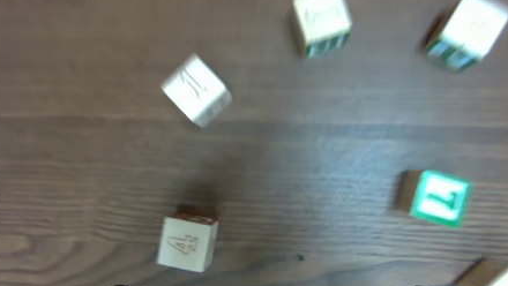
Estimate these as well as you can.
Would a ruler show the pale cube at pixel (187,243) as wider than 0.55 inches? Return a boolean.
true
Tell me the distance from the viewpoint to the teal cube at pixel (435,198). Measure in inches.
Its depth is about 8.8 inches.
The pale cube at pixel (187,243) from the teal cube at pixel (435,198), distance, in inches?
6.0 inches or so.
